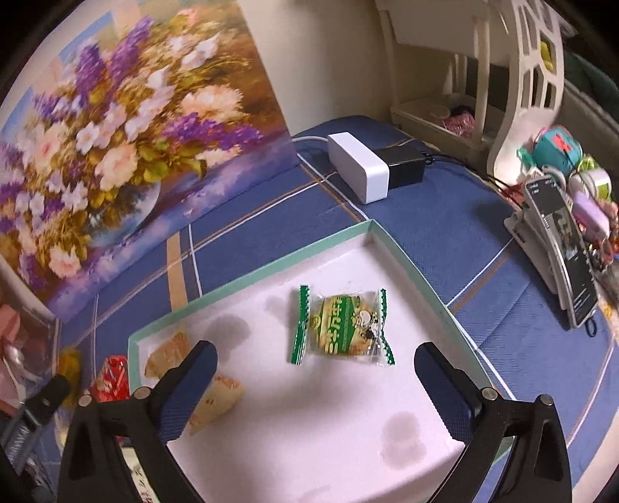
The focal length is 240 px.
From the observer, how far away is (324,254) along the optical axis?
0.735 feet

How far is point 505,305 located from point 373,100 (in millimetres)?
462

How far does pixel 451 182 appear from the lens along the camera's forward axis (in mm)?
263

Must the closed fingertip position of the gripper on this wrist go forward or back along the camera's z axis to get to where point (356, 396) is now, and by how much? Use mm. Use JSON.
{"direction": "forward", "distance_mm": 34}

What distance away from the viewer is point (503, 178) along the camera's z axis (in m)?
0.24

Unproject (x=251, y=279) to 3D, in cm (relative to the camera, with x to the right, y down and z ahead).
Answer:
(-5.7, 0.7, 21.4)

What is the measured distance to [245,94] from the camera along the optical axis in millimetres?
241

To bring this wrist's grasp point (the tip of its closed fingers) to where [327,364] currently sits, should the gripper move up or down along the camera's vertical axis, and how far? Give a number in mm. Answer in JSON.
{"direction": "down", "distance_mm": 38}

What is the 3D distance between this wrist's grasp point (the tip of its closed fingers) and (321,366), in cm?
6.6

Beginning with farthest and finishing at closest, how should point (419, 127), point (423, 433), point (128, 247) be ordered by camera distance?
point (419, 127), point (128, 247), point (423, 433)

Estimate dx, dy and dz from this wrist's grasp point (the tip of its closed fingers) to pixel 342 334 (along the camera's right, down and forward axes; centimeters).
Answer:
(2.1, 0.9, 4.0)

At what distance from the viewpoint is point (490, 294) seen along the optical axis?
0.18m

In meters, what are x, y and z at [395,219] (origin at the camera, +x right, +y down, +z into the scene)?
(0.091, -0.058, 0.247)

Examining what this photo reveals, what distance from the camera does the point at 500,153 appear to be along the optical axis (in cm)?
21.8

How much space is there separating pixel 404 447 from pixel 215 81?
43.0 cm

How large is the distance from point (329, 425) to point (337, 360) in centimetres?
5.4

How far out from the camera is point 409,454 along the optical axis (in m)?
0.13

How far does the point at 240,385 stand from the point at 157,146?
1.002 feet

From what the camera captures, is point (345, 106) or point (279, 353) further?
point (345, 106)

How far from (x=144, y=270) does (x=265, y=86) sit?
1.041 feet

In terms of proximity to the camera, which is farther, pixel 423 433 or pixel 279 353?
pixel 279 353

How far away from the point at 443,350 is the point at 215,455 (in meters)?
0.22

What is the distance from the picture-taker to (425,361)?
8.9 cm

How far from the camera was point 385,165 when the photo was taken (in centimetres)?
23.0

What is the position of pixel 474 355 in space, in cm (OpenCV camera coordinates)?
(11.3, 5.8, 13.2)

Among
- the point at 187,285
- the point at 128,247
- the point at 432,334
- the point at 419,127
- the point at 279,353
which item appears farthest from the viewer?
the point at 419,127

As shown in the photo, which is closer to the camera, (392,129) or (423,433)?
(423,433)
